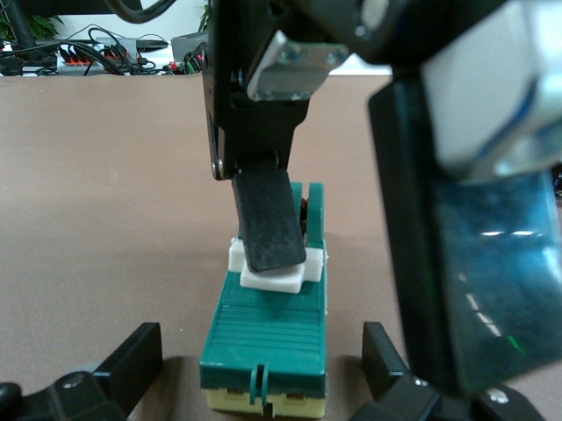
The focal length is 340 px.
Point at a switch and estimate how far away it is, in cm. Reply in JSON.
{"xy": [268, 337], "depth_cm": 12.1}
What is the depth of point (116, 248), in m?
0.213
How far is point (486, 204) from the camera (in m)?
0.067
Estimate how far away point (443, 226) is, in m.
0.066
